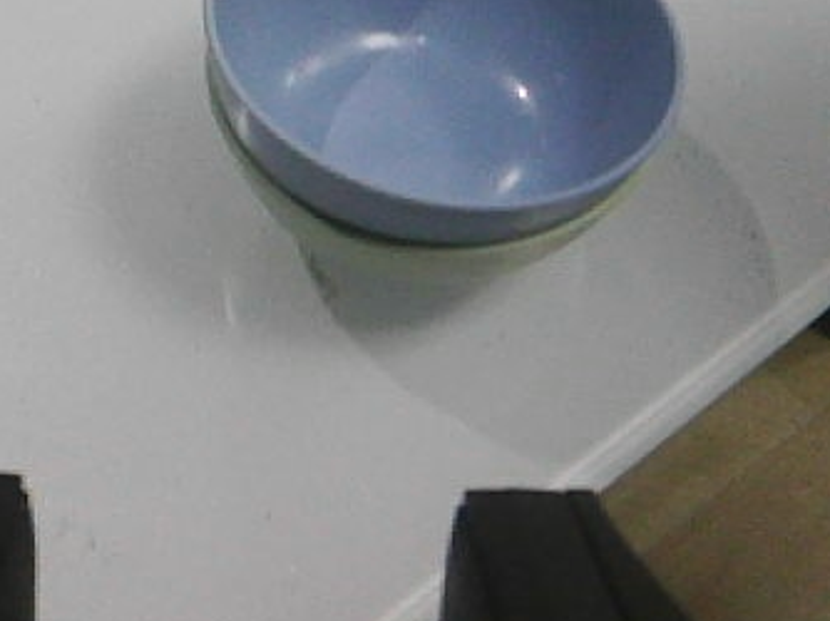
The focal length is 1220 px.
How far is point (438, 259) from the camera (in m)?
0.32
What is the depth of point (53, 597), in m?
0.33
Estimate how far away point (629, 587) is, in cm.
9.7
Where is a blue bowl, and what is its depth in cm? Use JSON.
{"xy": [446, 65], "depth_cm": 39.4}
